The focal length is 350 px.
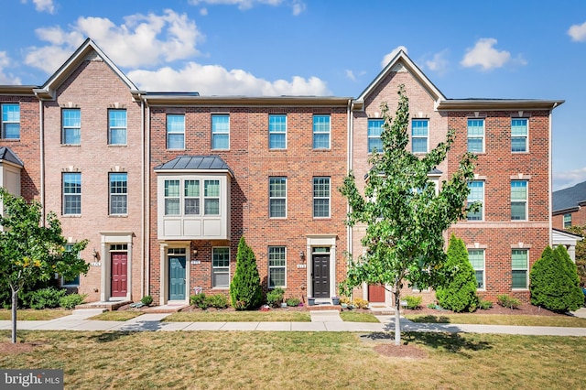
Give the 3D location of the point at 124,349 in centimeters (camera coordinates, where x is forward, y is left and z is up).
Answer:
(1001, 484, -442)

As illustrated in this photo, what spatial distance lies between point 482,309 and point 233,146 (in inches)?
547

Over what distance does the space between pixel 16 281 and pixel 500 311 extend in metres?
18.3

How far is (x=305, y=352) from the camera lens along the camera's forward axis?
9.69 meters

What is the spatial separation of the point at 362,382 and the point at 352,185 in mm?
5178

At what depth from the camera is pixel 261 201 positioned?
17141 mm

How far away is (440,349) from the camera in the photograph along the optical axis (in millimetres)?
10242

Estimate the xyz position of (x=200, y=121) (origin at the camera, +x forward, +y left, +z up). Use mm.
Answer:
(17297, 4556, 3649)

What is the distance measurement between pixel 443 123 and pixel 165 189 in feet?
45.6

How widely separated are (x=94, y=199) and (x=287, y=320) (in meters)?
11.1

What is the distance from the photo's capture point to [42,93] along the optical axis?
54.9 feet

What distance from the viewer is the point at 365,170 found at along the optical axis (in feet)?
56.5

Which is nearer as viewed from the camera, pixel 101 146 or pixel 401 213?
pixel 401 213

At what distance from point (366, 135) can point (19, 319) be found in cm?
1671

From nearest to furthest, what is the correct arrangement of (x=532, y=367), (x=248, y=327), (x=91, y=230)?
1. (x=532, y=367)
2. (x=248, y=327)
3. (x=91, y=230)

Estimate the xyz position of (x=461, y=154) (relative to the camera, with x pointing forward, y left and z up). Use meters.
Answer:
(17.34, -8.34, 2.02)

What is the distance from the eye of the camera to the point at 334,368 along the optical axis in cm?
855

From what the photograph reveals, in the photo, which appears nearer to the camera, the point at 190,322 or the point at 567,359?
the point at 567,359

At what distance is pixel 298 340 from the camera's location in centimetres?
1088

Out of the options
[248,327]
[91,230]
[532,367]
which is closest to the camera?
[532,367]

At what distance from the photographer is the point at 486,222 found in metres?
17.1

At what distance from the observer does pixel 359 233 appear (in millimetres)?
17016
